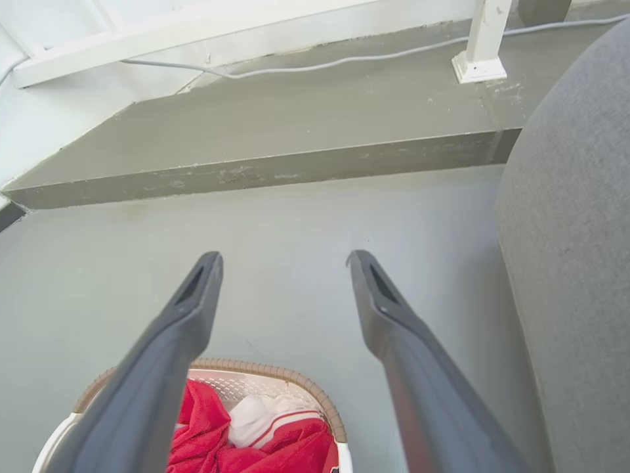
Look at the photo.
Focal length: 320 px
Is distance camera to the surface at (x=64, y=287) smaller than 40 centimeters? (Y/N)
N
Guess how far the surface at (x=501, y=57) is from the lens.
56.9 centimeters
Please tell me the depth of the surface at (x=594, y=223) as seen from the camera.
21.4 centimeters
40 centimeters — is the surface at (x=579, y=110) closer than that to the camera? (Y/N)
Y
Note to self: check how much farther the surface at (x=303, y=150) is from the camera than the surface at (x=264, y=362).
10.7 centimeters
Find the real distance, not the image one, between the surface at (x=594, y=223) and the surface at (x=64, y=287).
72.6 centimeters
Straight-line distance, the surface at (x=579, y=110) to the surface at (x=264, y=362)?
40.0 centimeters
